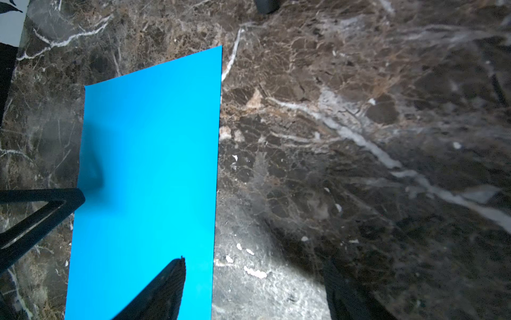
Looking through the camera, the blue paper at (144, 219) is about 17.5 cm away.
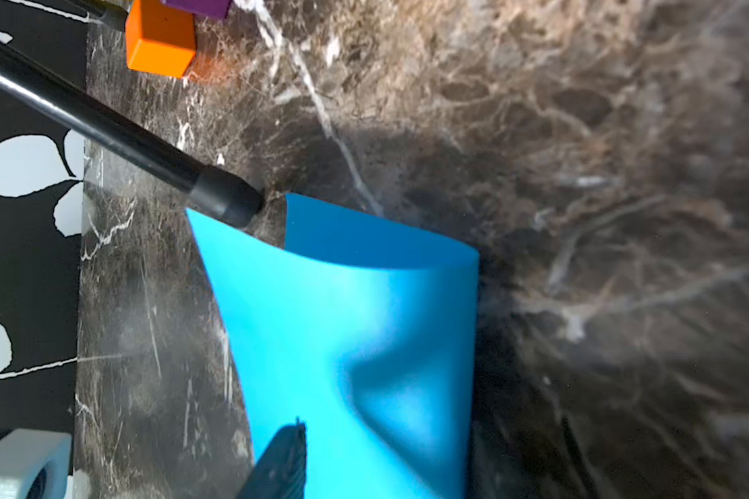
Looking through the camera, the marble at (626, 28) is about 8.2 cm away.
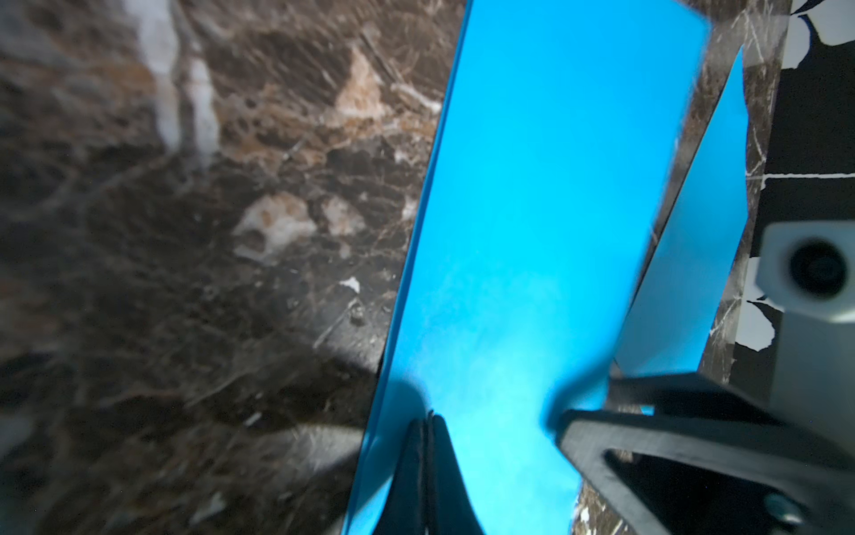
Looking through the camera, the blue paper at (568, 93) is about 10.5 cm away.
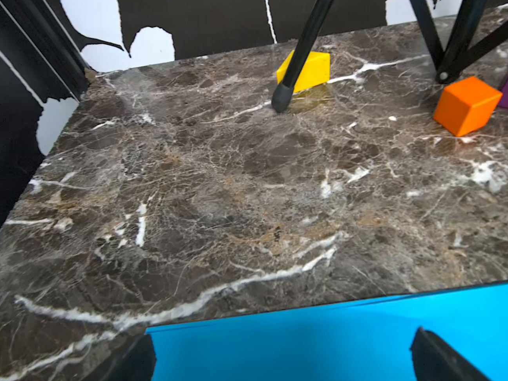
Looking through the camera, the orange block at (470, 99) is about 20.4 cm away.
